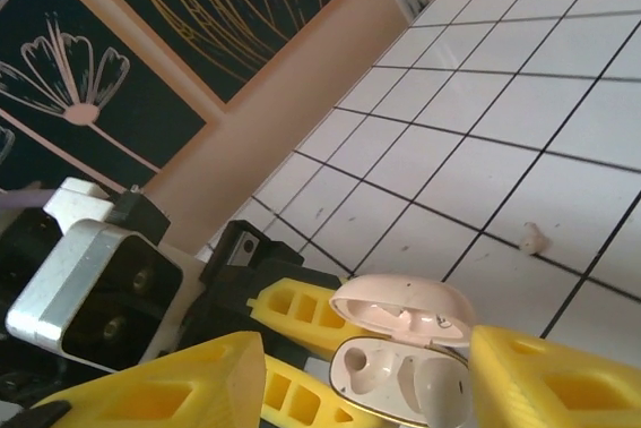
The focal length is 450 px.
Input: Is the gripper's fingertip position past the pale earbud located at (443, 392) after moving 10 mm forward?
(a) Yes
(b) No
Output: b
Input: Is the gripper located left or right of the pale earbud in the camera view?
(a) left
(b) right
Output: a
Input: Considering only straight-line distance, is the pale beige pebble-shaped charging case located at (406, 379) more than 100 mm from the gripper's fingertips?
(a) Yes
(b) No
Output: b
